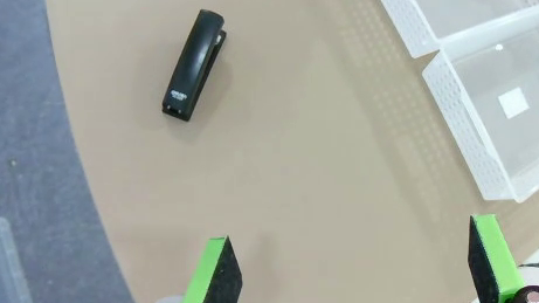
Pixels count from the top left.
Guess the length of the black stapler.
11.9 centimeters.
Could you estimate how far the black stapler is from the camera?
43.7 centimeters.
